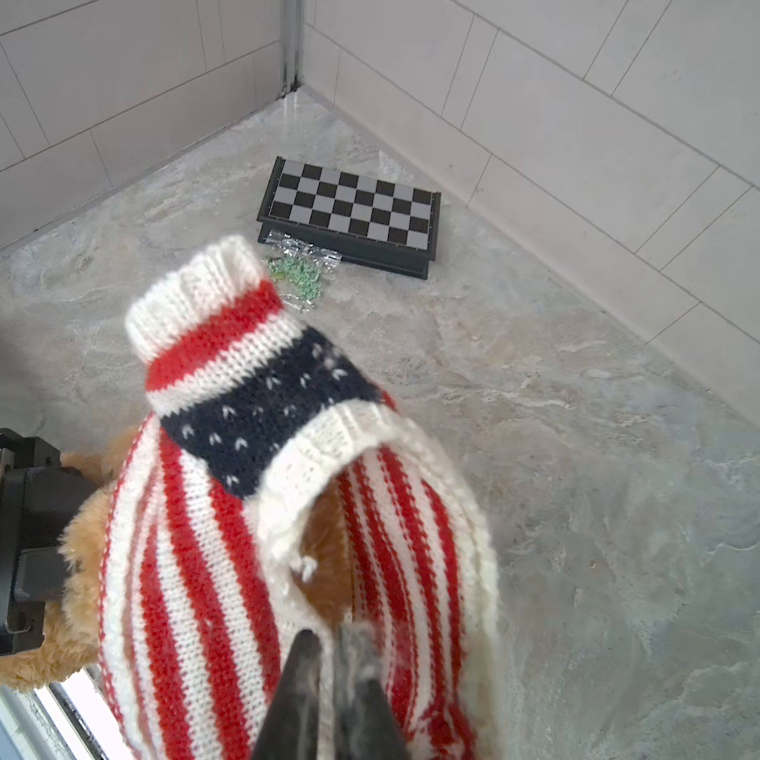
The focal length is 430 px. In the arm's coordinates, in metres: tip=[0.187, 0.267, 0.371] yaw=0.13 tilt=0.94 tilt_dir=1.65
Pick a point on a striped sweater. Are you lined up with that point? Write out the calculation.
Striped sweater: at (267, 423)
Going straight down, the gripper lands at: (314, 654)
Gap right in the image ≈ -0.013 m
Gap up in the image ≈ 0.048 m
Image right, in the arm's axes = (cos(yaw), sin(yaw)) = (cos(0.13), sin(0.13)) = (0.992, 0.130)
Image up, in the arm's axes = (-sin(yaw), cos(yaw)) = (-0.130, 0.992)
Move = gap right × image right + gap up × image up = -0.013 × (0.992, 0.130) + 0.048 × (-0.130, 0.992) = (-0.019, 0.046) m
Target = tip + move = (0.187, 0.267) + (-0.019, 0.046) = (0.168, 0.313) m
Distance to move = √((-0.019)² + 0.046²) = 0.050 m
Lined up (within 0.02 m)? 0.050 ≥ 0.02, so no
